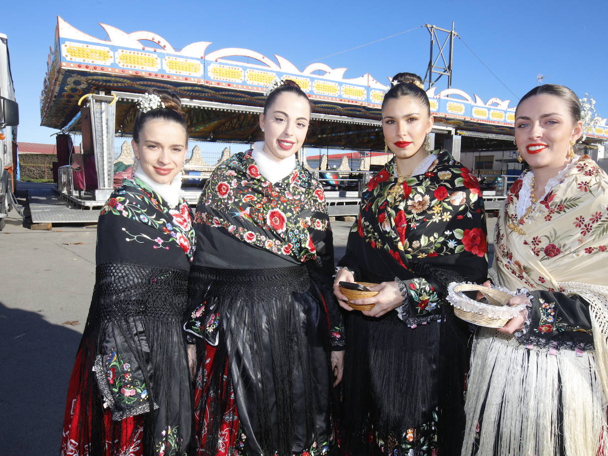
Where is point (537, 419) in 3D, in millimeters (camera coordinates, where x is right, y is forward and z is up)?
(838, 1483, -688)

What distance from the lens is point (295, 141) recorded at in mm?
1982

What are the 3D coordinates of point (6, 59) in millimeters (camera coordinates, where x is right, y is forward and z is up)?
(-6176, 8988, 3496)

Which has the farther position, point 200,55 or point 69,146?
point 69,146

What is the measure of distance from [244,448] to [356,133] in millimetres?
16826

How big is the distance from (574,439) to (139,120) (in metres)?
2.09

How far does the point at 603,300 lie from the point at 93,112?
9917 mm

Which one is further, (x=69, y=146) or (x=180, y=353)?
(x=69, y=146)

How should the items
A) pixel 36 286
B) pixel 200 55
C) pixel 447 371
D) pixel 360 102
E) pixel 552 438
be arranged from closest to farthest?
pixel 552 438 → pixel 447 371 → pixel 36 286 → pixel 200 55 → pixel 360 102

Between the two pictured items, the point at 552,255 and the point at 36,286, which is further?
the point at 36,286

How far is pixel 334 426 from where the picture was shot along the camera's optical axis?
2006 mm

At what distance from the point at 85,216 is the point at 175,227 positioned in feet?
27.7

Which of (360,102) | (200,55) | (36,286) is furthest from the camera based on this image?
(360,102)

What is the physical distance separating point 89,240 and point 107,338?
6.83 metres

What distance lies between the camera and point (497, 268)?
5.98ft

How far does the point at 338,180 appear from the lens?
14.6 meters

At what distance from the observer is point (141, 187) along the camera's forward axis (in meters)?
1.80

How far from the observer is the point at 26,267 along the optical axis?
18.9 feet

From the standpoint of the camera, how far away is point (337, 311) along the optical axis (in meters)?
2.03

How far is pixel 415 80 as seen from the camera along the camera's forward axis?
1926mm

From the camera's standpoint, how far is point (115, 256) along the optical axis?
5.42 ft

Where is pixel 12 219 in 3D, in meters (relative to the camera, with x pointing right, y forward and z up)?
(-6.77, 10.04, 0.20)

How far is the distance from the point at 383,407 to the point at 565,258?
0.93 metres
